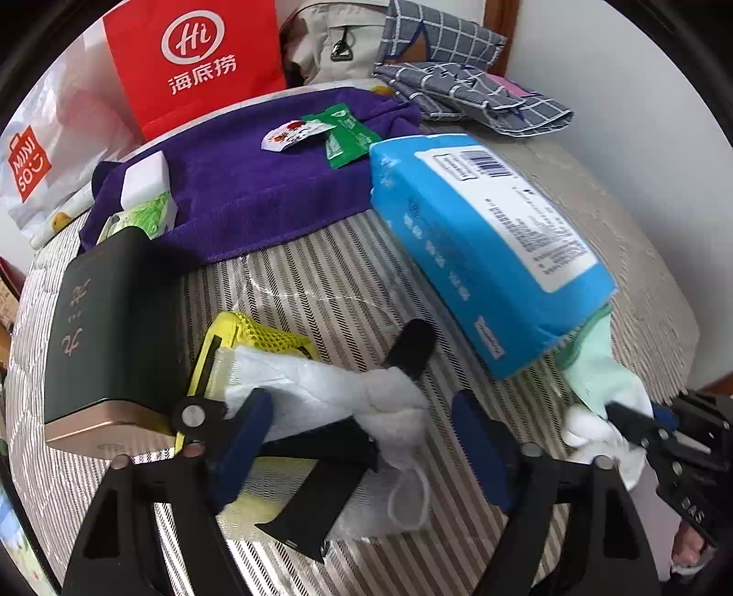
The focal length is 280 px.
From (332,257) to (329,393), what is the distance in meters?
0.106

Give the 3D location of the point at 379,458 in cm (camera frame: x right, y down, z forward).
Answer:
(0.8, 6.2, 11.4)

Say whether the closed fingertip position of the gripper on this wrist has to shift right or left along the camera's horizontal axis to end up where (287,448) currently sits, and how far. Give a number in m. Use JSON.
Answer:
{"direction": "left", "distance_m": 0.030}

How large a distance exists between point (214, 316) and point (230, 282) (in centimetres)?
2.6

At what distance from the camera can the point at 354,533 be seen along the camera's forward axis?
0.323 feet

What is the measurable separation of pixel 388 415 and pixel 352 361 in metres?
0.048

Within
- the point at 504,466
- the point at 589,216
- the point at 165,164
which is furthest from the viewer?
the point at 589,216

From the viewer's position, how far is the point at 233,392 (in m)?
0.104

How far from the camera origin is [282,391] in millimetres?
105

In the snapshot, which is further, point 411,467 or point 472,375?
point 472,375

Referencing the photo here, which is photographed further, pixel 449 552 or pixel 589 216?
pixel 589 216

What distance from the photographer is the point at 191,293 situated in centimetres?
17.1

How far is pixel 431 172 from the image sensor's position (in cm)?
13.9

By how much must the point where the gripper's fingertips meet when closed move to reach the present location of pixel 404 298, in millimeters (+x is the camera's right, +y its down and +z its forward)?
(26, -47, 41)

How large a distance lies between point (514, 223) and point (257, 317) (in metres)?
0.154

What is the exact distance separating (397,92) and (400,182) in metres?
0.258

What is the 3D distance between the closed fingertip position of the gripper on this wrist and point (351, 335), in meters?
0.039

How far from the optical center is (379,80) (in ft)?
0.938

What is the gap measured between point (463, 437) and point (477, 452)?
1.2cm

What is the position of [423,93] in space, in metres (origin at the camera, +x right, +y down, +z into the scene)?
(0.075, -0.279, 0.261)

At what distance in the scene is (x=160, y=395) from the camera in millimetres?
106

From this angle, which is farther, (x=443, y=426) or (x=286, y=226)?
(x=286, y=226)

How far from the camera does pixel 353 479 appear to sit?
107mm

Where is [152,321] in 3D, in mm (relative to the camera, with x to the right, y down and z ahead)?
(-114, 2, 122)

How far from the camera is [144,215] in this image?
0.164 metres

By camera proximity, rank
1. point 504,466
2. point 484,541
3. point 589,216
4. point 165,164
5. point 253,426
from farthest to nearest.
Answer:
point 589,216, point 165,164, point 484,541, point 253,426, point 504,466

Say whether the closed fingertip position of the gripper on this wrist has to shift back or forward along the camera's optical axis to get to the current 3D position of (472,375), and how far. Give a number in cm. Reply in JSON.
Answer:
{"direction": "forward", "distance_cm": 1.9}
